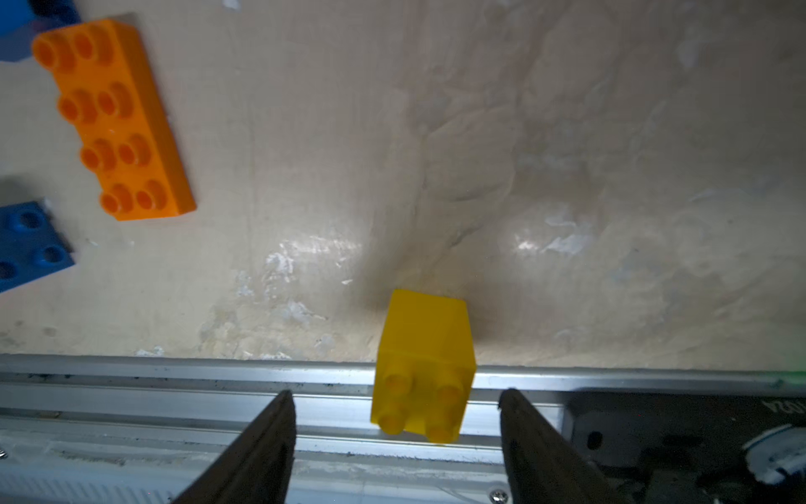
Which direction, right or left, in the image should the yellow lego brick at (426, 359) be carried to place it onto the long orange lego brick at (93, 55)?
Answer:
left
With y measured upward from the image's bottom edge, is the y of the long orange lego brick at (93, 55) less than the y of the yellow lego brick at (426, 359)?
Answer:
no
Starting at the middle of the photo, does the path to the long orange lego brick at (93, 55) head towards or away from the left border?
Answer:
towards
